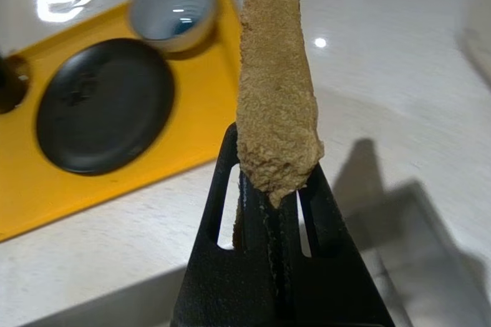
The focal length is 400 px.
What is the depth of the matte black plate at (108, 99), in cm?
52.4
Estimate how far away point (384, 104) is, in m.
0.433
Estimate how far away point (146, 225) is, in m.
0.458
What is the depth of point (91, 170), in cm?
49.2
